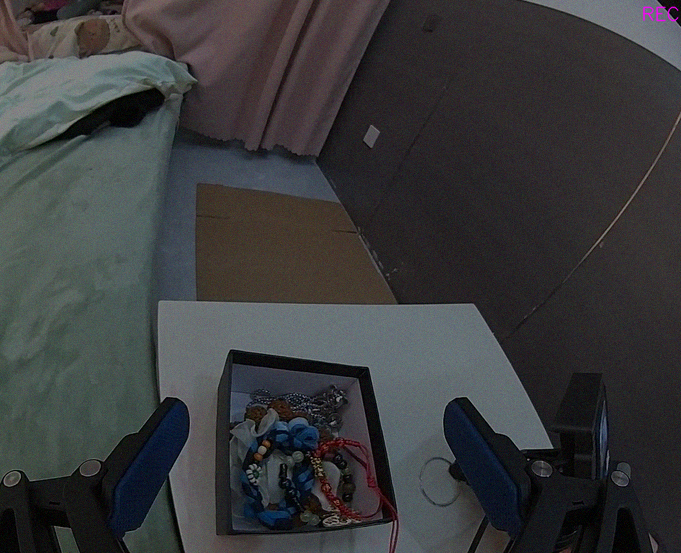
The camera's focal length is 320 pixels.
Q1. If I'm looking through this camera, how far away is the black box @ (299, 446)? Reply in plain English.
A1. From the viewpoint of this photo, the black box @ (299, 446) is 0.196 m away.

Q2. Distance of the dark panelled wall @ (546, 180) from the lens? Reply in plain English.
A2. From the lens, the dark panelled wall @ (546, 180) is about 0.693 m away.

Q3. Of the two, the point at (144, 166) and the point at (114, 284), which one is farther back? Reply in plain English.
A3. Between the point at (144, 166) and the point at (114, 284), the more distant from the lens is the point at (144, 166).

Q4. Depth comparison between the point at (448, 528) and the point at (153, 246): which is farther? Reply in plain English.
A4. Between the point at (448, 528) and the point at (153, 246), the object deeper in the scene is the point at (153, 246).

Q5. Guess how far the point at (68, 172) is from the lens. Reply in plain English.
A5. Seen from the camera, the point at (68, 172) lies at a depth of 0.331 m.

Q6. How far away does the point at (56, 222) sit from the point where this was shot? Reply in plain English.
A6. From where the picture was taken, the point at (56, 222) is about 0.265 m away.

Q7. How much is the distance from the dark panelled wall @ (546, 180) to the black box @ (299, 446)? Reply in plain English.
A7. From the dark panelled wall @ (546, 180) to the black box @ (299, 446) it is 0.845 m.

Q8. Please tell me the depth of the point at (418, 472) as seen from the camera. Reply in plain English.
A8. The photo places the point at (418, 472) at a depth of 0.247 m.

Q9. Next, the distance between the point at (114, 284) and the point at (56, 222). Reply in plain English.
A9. The real-world distance between the point at (114, 284) and the point at (56, 222) is approximately 0.139 m.

